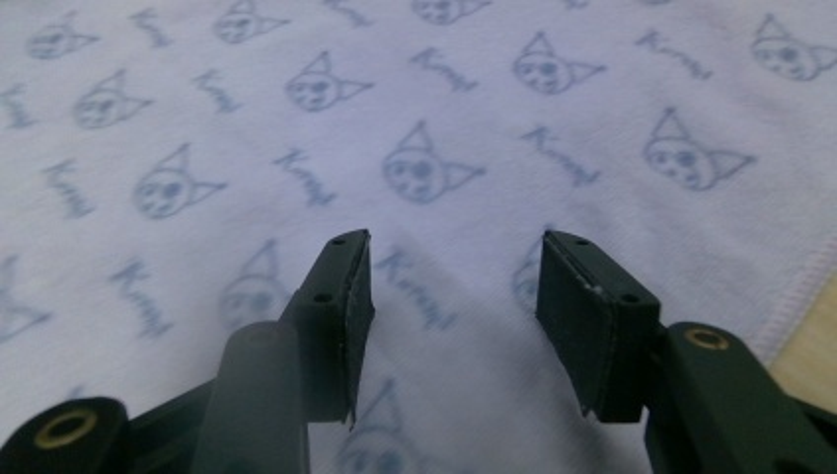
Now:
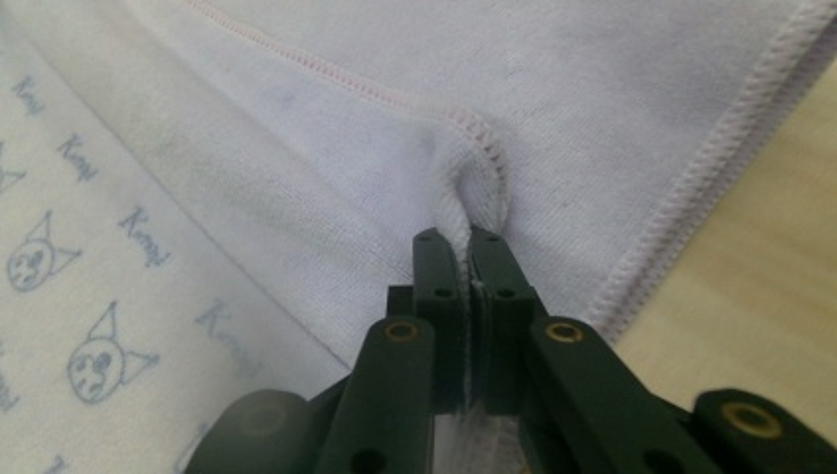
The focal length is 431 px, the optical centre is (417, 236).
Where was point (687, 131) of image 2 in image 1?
out of view
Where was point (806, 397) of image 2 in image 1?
out of view
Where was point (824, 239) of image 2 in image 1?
out of view
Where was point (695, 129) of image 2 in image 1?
out of view
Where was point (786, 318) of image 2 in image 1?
out of view
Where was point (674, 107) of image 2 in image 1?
out of view
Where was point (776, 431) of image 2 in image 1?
on the gripper
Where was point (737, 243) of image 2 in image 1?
out of view
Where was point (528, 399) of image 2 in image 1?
on the gripper
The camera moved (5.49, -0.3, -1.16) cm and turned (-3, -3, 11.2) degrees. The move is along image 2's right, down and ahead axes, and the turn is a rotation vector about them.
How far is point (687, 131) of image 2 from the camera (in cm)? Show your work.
In image 1: out of view, so can't triangulate
Estimated depth ~ 10.3 cm
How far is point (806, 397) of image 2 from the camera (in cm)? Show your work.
In image 1: out of view, so can't triangulate
Estimated depth ~ 9.1 cm
